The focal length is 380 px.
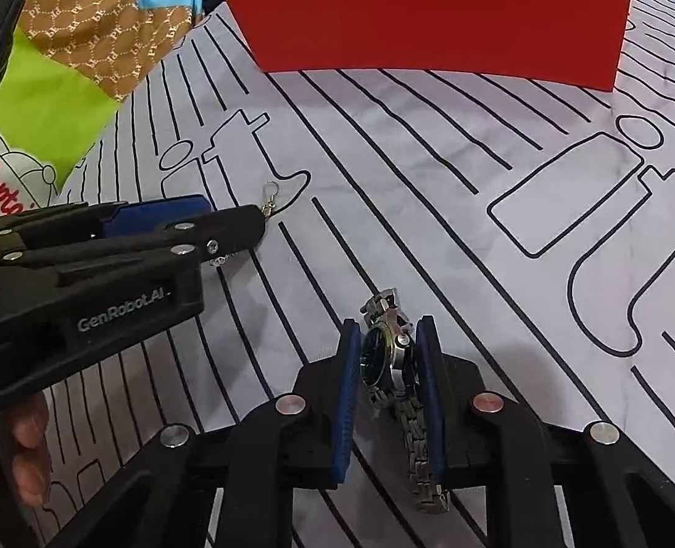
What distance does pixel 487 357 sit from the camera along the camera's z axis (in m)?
0.121

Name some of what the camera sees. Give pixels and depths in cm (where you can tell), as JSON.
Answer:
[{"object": "link strap", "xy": [424, 458]}, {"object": "steel watch", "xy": [387, 360], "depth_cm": 10.8}]

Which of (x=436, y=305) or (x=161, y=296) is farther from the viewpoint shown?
(x=436, y=305)

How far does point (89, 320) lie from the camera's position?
75mm

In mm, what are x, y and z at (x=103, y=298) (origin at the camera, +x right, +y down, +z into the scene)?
(-56, 7, 79)

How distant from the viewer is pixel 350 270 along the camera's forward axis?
152 millimetres

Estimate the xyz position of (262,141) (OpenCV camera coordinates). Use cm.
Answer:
(-4.4, -7.3, 20.4)

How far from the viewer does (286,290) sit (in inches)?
6.22

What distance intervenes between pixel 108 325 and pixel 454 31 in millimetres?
192

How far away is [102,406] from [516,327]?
199mm

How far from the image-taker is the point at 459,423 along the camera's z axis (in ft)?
0.239

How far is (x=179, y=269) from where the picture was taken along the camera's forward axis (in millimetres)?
96

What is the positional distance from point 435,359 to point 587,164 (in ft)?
0.378

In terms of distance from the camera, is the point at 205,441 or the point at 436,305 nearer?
the point at 205,441

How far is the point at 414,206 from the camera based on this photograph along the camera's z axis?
0.506 ft

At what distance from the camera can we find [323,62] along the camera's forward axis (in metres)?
0.214

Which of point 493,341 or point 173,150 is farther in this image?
point 173,150

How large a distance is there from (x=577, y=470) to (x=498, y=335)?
6.8cm
